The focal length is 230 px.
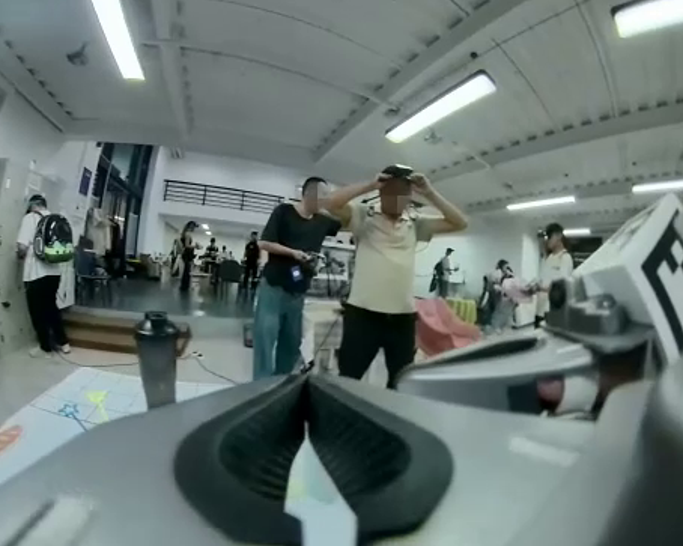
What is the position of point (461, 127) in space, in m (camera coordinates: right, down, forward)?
(1.465, -1.679, 2.305)

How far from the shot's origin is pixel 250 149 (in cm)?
271.9

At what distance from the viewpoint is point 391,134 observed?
6.830 feet

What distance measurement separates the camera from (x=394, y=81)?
5.526ft

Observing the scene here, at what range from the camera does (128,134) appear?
1.811 meters

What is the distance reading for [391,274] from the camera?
128.0cm

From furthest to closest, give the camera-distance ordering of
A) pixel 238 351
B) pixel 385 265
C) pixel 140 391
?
pixel 238 351, pixel 385 265, pixel 140 391

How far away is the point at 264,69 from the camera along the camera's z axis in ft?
5.066

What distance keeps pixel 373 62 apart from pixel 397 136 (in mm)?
755

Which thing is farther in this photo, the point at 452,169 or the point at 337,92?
the point at 452,169

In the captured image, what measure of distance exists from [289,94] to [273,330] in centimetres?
228.3

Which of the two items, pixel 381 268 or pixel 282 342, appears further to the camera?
pixel 282 342

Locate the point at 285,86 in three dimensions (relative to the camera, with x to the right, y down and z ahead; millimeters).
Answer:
(-490, -1847, 1792)

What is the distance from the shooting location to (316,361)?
1.435 meters

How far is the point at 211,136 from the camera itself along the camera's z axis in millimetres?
2402

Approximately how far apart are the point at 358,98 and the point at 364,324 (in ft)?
7.221

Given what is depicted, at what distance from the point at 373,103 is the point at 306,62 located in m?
0.789
